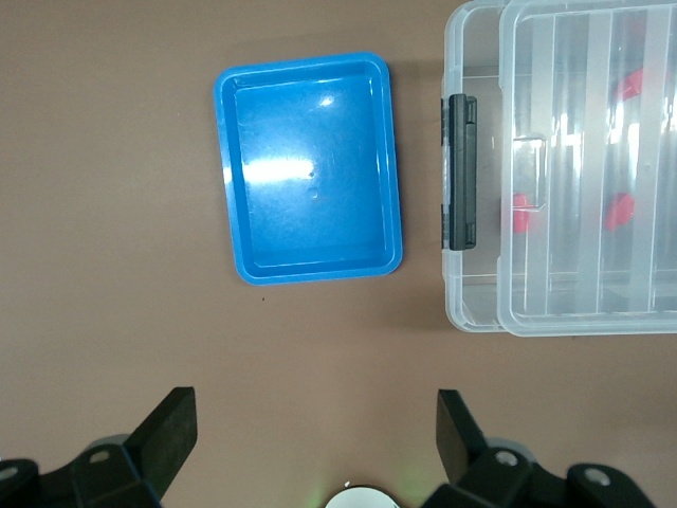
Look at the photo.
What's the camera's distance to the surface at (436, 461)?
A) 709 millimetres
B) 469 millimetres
A
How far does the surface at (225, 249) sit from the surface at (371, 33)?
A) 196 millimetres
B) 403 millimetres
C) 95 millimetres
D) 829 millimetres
B
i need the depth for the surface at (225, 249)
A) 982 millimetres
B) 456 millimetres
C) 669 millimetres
C
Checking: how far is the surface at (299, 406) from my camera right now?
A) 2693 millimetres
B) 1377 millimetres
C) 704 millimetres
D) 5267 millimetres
C
